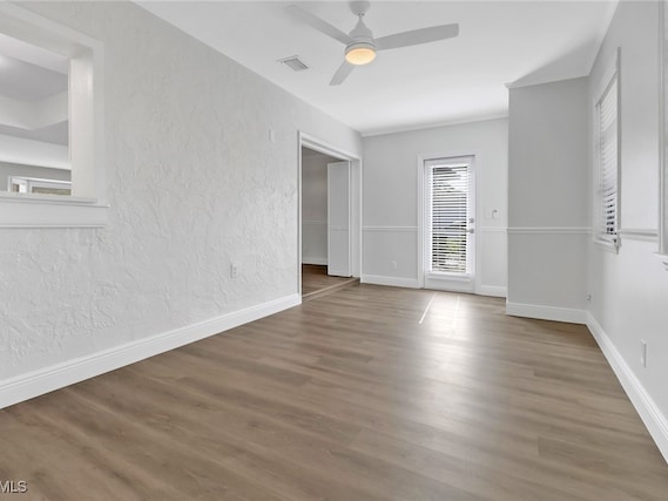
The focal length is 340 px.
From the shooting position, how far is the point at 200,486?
1241 millimetres

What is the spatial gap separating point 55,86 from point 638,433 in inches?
228

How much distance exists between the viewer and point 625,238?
2.19 m

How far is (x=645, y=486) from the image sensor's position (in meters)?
1.30

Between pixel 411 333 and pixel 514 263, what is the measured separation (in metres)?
1.63

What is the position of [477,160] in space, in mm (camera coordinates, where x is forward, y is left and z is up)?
(5030, -2057, 1306)

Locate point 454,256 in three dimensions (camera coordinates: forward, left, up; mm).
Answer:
(5359, -1853, -90)

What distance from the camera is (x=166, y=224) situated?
2620mm

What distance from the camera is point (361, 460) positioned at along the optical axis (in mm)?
1401

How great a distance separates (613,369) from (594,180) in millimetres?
1798

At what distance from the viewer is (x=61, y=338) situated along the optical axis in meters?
2.02

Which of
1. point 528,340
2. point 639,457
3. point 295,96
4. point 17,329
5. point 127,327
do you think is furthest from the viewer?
point 295,96

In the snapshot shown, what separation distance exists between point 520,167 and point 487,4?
1819mm

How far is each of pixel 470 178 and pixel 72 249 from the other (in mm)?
4908

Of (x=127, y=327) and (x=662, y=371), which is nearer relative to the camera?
(x=662, y=371)

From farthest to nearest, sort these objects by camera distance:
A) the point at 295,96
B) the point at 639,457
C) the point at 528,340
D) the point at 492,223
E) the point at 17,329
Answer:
the point at 492,223
the point at 295,96
the point at 528,340
the point at 17,329
the point at 639,457

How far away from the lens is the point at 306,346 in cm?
276

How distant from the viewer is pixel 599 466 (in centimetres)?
140

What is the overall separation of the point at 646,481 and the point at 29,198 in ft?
10.2

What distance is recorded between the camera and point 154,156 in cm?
252

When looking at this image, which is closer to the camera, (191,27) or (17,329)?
(17,329)

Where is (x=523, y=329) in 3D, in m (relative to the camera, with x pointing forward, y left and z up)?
(3.31, -1.78, -0.74)

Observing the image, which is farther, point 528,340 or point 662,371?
point 528,340
